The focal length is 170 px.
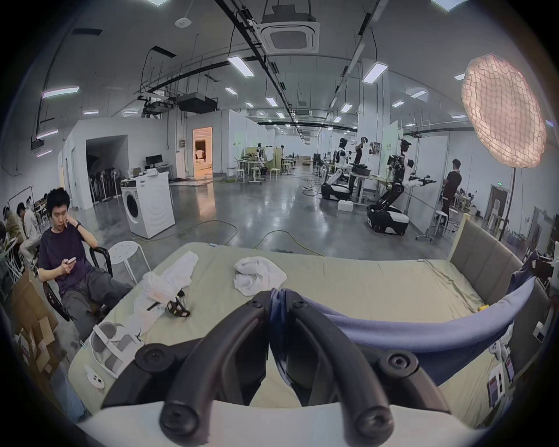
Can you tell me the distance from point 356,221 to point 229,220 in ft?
7.15

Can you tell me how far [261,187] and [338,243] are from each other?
11.094 feet

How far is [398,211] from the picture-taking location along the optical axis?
92.83 inches

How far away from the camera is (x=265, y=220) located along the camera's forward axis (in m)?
2.62

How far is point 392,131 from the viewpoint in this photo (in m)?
2.80

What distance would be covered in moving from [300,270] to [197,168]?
23.563 ft

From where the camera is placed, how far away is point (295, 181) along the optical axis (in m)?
5.74

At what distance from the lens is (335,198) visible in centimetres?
375.4

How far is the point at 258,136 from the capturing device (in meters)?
6.29

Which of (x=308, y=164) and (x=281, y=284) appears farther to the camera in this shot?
(x=308, y=164)

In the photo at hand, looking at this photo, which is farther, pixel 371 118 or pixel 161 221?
pixel 371 118

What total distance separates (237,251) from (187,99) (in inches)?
251.97

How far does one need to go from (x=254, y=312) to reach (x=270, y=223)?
2.47m

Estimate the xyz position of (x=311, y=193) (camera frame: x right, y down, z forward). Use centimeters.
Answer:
(83.9, -80.5, 432.9)

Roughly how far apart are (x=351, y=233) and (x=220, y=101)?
7.10 metres

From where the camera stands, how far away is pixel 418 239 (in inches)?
83.55

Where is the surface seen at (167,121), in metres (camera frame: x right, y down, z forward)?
(-4.721, -4.302, 4.970)

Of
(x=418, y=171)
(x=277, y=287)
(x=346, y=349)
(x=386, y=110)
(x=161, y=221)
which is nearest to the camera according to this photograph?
(x=346, y=349)

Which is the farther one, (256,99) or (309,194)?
(256,99)

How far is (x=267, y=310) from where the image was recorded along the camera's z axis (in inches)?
3.41

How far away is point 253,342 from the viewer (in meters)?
0.07

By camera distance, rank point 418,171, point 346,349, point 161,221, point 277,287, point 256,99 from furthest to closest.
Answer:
point 256,99 > point 418,171 > point 161,221 > point 277,287 > point 346,349

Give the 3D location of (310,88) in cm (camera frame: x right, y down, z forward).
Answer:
(122.9, -545.4, 506.9)
